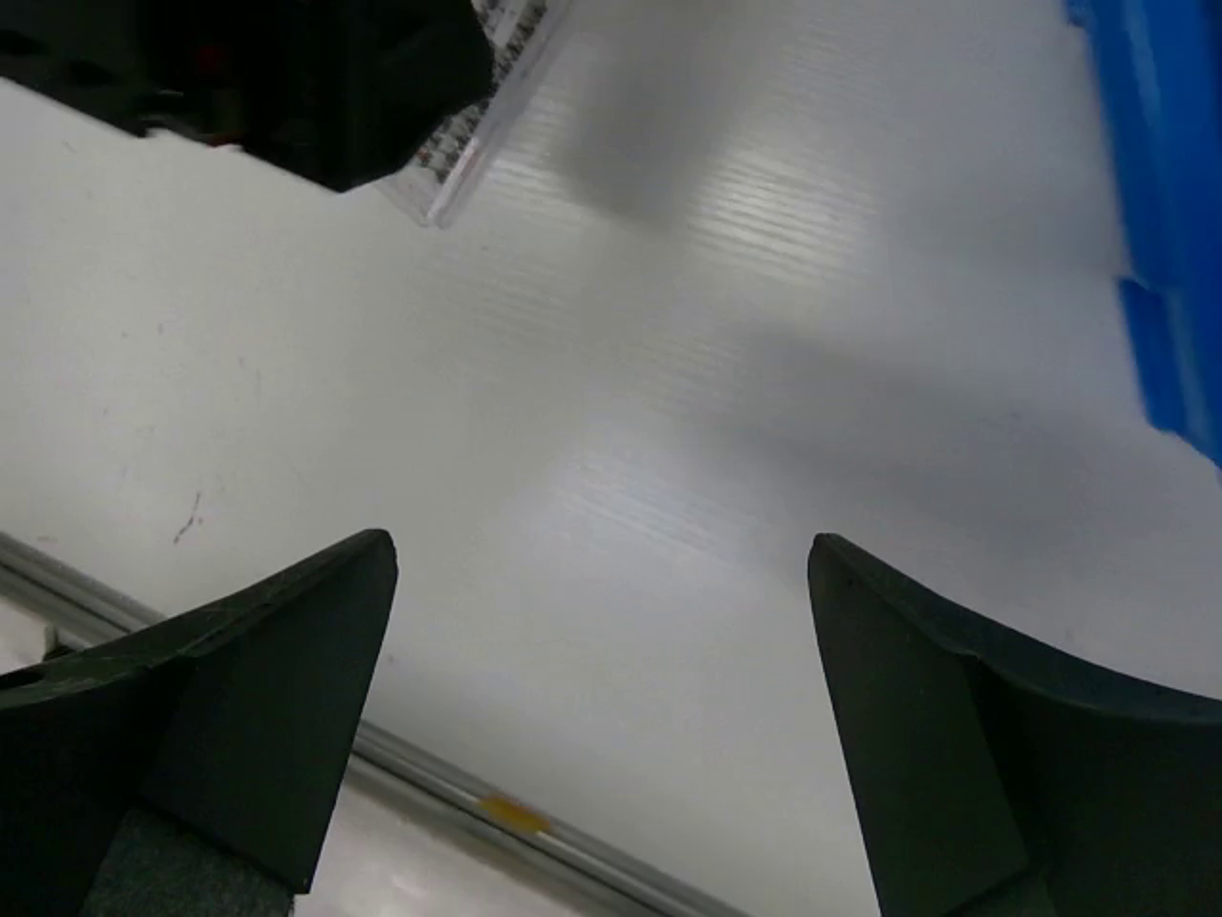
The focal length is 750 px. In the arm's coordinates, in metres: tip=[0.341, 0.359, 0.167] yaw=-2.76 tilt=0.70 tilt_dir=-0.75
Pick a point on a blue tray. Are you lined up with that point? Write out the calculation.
Blue tray: at (1156, 48)
Going straight down, the gripper lands at: (748, 411)
Gap right in the image ≈ 0.102 m
Gap up in the image ≈ 0.103 m
Image right, in the arm's axes = (cos(yaw), sin(yaw)) = (cos(-2.76), sin(-2.76)) = (-0.928, -0.372)
Image up, in the arm's axes = (-sin(yaw), cos(yaw)) = (0.372, -0.928)
Move = gap right × image right + gap up × image up = 0.102 × (-0.928, -0.372) + 0.103 × (0.372, -0.928) = (-0.056, -0.134) m
Goal = tip + move = (0.341, 0.359) + (-0.056, -0.134) = (0.285, 0.225) m
Length of the move = √((-0.056)² + (-0.134)²) = 0.145 m
Lined up (within 0.02 m)? 0.145 ≥ 0.02, so no
